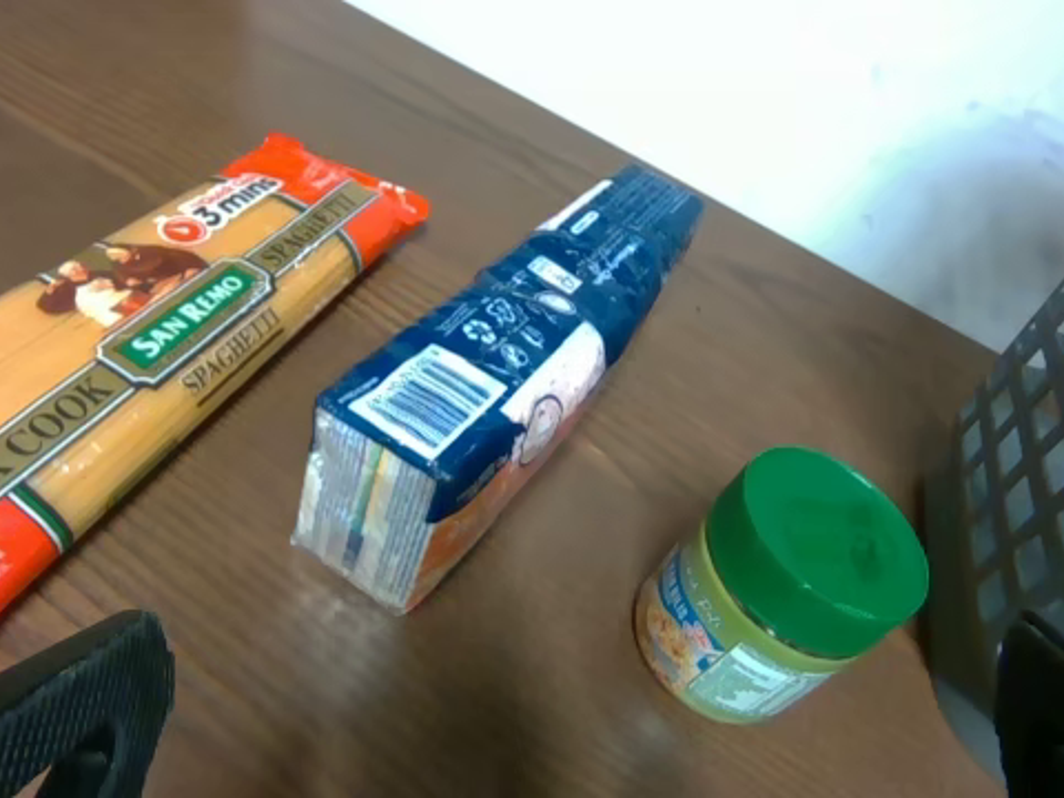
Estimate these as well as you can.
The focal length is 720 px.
depth of the green-lidded jar = 21.6 cm
length of the green-lidded jar = 9.9 cm
